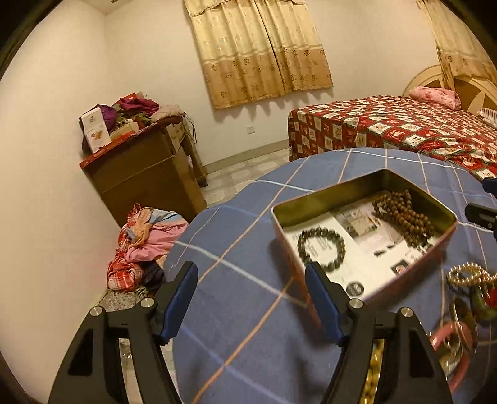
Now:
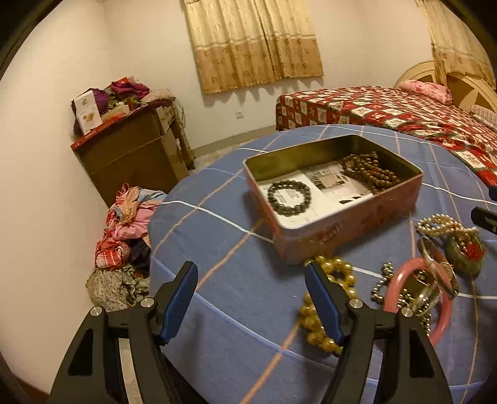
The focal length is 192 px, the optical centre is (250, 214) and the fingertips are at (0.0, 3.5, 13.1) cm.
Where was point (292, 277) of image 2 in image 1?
[327, 345]
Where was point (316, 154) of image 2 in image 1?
[345, 192]
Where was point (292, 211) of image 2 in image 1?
[325, 268]
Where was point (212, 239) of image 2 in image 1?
[240, 301]
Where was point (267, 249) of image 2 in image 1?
[300, 315]
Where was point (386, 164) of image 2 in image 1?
[418, 204]
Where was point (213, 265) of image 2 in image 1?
[244, 337]
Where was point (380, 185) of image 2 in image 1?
[414, 231]
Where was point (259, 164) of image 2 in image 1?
[285, 206]
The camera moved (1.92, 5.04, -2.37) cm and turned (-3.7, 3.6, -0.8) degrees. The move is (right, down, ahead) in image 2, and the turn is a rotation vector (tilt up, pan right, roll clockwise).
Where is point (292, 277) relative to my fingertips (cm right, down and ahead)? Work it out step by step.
Same point in image 1: (327, 345)
Lens distortion: too large to triangulate
Depth by eye ≈ 16.0 cm
Right of the camera ≈ 3.7 cm
Down from the camera ≈ 5.6 cm
Offset = (right, down, depth) − fingertips = (3.7, 5.6, 16.0) − (0.0, 3.5, 13.1) = (3.7, 2.1, 2.9) cm
Would the fingertips close on that exact spot? no
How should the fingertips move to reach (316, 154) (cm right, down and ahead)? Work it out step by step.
Same point in image 1: (345, 192)
Lens distortion: too large to triangulate
Depth by eye ≈ 27.9 cm
Right of the camera ≈ 10.4 cm
Down from the camera ≈ -9.4 cm
Offset = (right, down, depth) − fingertips = (10.4, -9.4, 27.9) − (0.0, 3.5, 13.1) = (10.4, -12.9, 14.8) cm
Would the fingertips close on that exact spot? no
